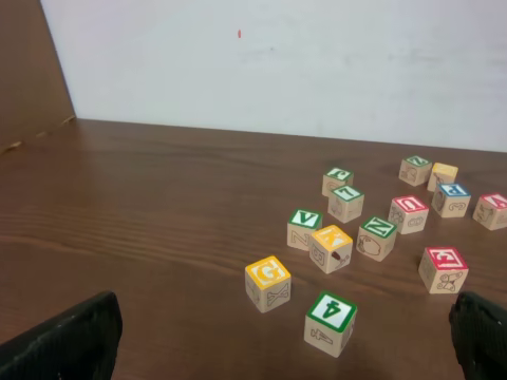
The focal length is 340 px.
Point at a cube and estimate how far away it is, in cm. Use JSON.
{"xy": [331, 315], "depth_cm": 25.6}
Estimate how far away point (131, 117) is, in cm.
66.7
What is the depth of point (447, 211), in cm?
40.8
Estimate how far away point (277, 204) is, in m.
0.43
